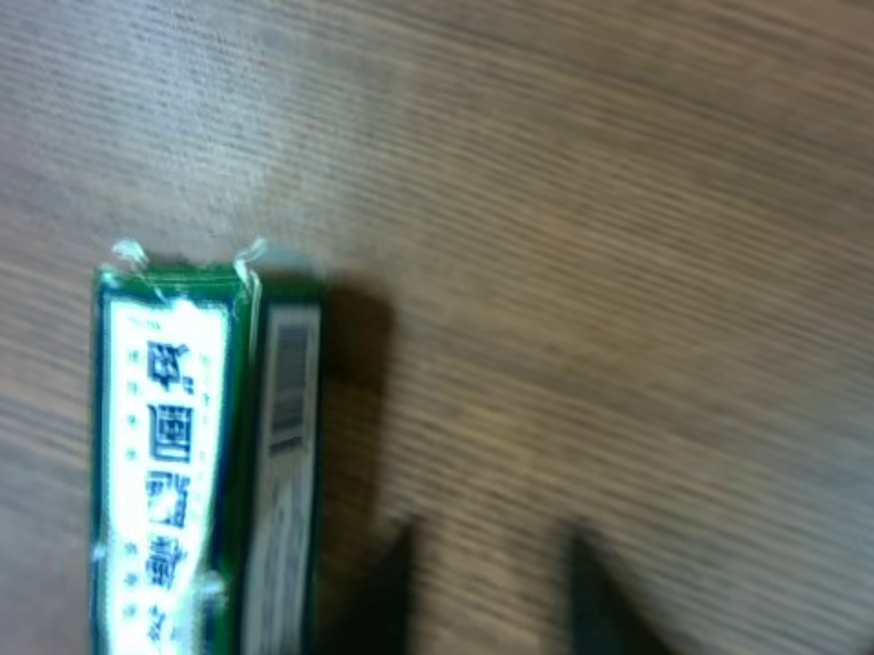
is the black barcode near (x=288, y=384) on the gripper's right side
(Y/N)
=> N
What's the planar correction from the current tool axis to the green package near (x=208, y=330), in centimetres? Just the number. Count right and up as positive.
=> (-4.3, 3.3)
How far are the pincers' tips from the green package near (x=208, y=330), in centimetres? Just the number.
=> 5.5
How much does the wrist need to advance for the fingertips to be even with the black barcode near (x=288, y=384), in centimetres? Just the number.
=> 1.8
